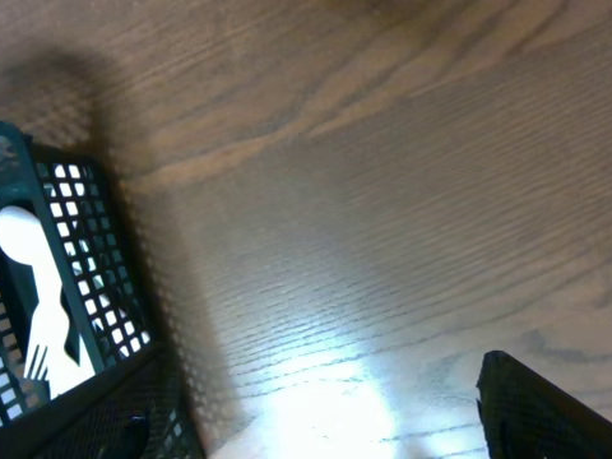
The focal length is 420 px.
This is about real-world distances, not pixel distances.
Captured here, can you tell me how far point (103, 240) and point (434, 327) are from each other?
0.238 meters

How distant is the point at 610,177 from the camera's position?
0.261m

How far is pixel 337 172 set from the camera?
0.290 metres

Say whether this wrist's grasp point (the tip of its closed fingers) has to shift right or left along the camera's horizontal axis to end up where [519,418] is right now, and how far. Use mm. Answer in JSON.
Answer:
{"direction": "right", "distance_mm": 35}

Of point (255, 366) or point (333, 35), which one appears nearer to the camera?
point (333, 35)

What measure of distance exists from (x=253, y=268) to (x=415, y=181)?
0.434 feet

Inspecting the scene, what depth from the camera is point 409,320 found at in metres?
0.294

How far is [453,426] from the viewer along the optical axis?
29.9 centimetres

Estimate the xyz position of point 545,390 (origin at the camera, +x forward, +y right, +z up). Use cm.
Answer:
(6.9, 4.2, -2.8)

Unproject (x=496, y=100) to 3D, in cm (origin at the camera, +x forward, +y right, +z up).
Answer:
(26.7, 12.6, 8.6)

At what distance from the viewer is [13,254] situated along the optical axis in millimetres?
314

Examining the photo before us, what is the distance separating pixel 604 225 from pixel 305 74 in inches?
8.90

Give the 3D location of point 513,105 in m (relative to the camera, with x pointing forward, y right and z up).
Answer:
(0.265, 0.137, 0.082)

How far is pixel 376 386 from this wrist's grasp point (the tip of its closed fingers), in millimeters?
231

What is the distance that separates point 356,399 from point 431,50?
254 millimetres

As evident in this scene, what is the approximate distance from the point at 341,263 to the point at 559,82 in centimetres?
18.8

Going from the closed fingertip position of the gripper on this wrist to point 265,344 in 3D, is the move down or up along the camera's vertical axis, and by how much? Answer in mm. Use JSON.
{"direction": "down", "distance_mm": 53}

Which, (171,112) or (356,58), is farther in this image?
(171,112)

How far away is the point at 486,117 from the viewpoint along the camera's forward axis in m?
0.269

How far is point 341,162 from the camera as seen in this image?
0.289 m

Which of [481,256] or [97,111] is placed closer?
[481,256]

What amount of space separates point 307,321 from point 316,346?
0.020m

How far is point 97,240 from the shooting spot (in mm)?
283

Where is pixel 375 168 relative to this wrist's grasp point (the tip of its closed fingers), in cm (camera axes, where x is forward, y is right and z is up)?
(19.1, 4.4, 7.6)

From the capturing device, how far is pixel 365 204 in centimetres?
28.9
